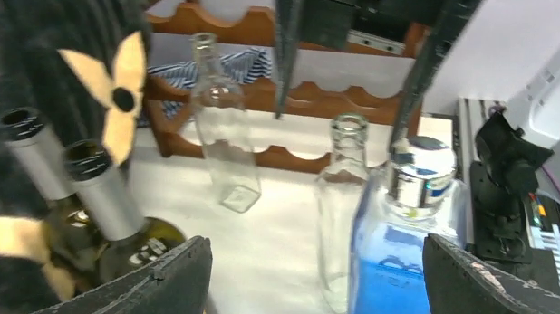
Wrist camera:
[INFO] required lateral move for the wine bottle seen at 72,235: Left.
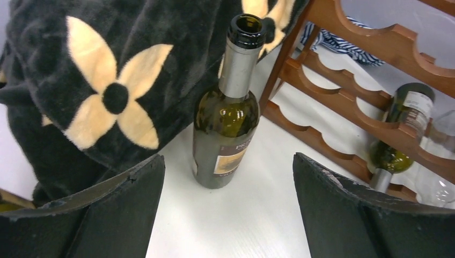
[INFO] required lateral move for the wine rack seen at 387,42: Right.
